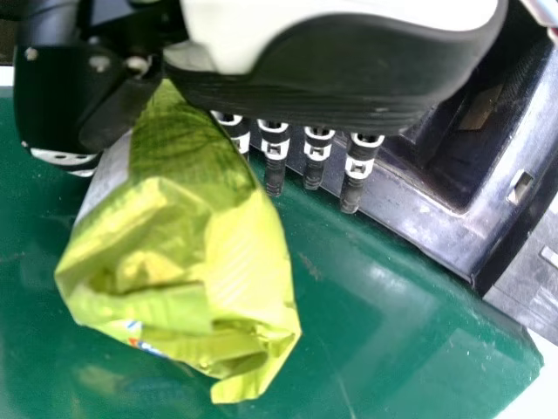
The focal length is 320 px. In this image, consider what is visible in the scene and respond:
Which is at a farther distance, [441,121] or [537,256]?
[441,121]

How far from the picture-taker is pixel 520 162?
0.192 metres

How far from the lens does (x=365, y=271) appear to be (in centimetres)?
17.4

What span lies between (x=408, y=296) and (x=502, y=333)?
93 millimetres

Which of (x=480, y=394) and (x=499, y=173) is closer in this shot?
(x=480, y=394)

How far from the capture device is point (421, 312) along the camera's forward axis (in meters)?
0.158

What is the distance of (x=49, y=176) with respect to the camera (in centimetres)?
10.8

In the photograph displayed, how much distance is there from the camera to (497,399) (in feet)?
0.355

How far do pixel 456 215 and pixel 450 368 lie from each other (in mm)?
124

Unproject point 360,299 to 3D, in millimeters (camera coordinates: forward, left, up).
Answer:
(143, -33, -52)

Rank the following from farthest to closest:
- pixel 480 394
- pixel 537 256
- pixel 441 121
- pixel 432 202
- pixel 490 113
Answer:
pixel 441 121 > pixel 490 113 > pixel 432 202 > pixel 537 256 > pixel 480 394

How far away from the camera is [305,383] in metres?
0.084

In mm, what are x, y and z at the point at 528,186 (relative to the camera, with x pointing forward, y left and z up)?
(192, -173, 2)

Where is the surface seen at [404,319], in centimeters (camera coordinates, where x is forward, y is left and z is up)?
(14.3, -5.6, -6.4)

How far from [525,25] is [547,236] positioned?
20.3cm

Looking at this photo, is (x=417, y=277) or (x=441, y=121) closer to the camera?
(x=417, y=277)

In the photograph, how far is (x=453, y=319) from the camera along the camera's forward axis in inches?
6.65

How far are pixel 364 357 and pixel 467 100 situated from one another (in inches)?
16.31

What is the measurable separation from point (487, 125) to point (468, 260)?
13.8 cm

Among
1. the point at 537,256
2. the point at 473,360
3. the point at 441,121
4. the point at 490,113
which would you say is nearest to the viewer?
the point at 473,360

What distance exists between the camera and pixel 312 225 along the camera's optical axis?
0.652ft

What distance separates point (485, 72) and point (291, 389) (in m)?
0.450

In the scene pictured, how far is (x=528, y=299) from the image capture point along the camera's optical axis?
0.174m
